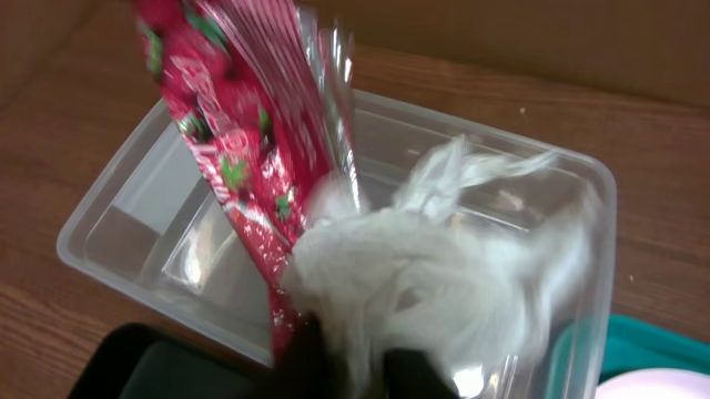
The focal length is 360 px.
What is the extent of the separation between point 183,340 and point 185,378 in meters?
0.03

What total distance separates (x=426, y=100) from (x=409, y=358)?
0.35 metres

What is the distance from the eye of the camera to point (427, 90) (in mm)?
392

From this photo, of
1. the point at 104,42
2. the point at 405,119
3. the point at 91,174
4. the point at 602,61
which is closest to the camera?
the point at 405,119

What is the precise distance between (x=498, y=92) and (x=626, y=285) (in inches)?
8.52

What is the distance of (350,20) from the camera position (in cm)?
40.8

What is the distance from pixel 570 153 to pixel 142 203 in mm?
310

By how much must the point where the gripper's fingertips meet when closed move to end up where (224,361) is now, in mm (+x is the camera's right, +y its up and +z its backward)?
(-101, -92, -183)

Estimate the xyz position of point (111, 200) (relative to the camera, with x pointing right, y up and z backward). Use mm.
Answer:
(-175, 0, -255)

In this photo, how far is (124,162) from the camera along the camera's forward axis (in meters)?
0.26

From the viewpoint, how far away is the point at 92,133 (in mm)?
405

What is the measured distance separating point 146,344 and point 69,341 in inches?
2.98

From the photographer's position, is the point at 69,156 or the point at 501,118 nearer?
the point at 501,118

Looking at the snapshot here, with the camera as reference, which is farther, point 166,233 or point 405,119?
point 166,233

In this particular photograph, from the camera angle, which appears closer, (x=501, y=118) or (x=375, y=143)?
(x=375, y=143)

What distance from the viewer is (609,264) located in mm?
196

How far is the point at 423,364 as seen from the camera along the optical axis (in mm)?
66

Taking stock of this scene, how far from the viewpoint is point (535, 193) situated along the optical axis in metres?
0.27

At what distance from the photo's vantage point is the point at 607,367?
0.26 m

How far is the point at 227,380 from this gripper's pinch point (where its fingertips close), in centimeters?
23.1

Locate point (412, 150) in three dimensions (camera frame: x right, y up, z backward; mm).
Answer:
(45, 41, -291)

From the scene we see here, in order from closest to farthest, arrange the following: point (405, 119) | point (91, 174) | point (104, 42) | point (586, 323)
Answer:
1. point (586, 323)
2. point (405, 119)
3. point (91, 174)
4. point (104, 42)

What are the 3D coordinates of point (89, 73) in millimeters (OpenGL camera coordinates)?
(-336, 160, -448)

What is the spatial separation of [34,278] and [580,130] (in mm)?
542

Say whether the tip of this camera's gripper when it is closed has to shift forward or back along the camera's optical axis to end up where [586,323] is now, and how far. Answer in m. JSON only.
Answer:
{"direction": "forward", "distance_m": 0.091}

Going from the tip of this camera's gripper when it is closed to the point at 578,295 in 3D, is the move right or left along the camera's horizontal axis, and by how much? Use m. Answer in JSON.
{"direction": "right", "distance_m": 0.125}

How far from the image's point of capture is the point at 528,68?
1.248ft
